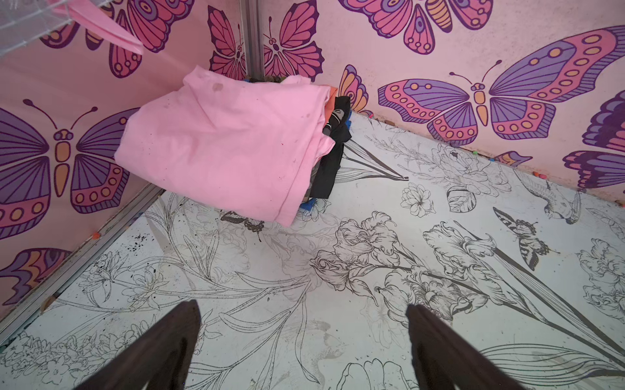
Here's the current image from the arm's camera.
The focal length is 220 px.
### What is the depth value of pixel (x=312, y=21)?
17.1in.

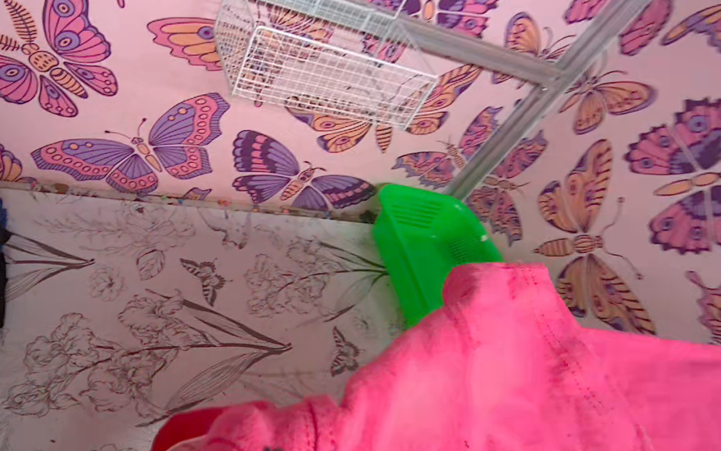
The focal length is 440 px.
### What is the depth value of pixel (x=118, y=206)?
26.9in.

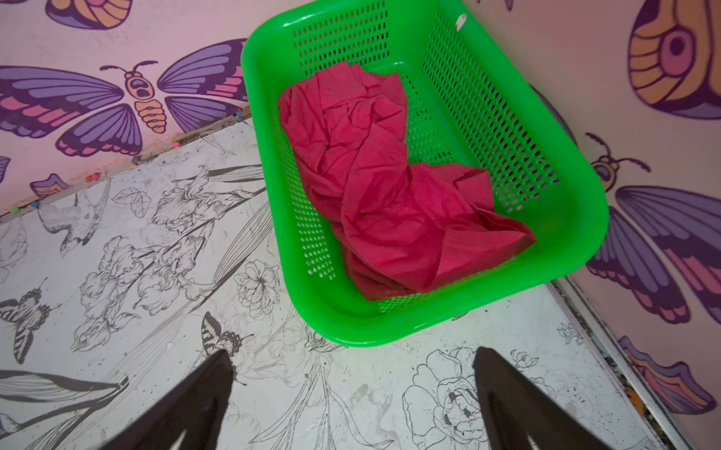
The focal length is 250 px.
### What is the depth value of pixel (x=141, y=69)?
12.8in.

